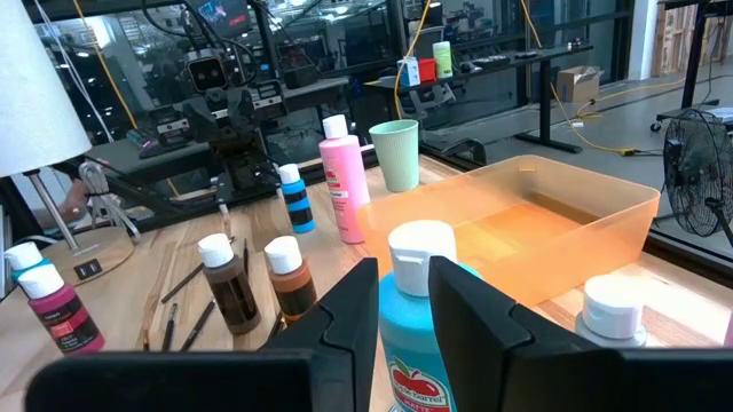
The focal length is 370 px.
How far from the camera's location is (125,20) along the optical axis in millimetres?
2896

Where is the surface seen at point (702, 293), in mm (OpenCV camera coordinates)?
(276, 73, 308)

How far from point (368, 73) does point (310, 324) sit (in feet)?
13.282

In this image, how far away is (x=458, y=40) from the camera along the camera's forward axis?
3.830 metres

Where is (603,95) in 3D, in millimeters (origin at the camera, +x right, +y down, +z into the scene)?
(2685, -1297, 4304)

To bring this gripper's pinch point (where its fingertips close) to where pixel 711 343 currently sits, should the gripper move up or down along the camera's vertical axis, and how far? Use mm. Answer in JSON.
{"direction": "down", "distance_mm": 81}

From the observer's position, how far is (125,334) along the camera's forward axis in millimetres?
396

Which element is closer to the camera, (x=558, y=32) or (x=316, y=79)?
(x=316, y=79)

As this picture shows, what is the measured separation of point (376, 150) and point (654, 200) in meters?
0.384

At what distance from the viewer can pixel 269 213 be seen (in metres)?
0.644

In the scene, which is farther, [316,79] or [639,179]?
[639,179]

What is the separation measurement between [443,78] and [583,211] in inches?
85.05

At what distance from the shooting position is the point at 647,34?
4536 millimetres

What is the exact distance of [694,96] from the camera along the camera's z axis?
10.422ft

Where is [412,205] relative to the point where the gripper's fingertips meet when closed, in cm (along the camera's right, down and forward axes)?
(3.6, -1.9, 32.9)

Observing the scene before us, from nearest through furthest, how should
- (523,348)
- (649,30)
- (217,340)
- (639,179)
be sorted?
(523,348) → (217,340) → (639,179) → (649,30)

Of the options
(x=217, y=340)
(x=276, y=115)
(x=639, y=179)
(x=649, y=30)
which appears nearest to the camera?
(x=217, y=340)

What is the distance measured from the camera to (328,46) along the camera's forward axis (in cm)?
367.8

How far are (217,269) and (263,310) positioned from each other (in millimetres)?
83

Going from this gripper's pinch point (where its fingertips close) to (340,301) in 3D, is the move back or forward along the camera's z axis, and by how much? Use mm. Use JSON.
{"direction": "back", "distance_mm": 35}

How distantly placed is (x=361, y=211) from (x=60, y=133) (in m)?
0.419

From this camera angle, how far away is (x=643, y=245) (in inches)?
14.42

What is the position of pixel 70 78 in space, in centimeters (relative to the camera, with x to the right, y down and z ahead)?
(-215.0, -90.6, 259.7)

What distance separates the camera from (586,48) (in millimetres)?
2741

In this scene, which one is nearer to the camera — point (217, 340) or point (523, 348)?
point (523, 348)

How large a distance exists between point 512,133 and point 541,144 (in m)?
0.451

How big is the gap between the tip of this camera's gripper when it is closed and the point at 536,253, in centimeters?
20.8
